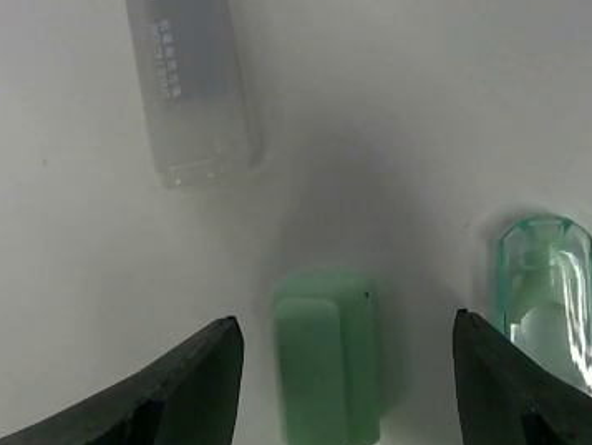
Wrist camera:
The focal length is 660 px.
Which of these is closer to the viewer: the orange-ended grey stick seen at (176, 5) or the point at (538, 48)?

the point at (538, 48)

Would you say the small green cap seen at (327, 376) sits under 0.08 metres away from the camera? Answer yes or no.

no

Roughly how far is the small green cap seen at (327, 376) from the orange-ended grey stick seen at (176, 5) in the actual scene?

around 0.093 metres

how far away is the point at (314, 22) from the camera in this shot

around 0.151 metres

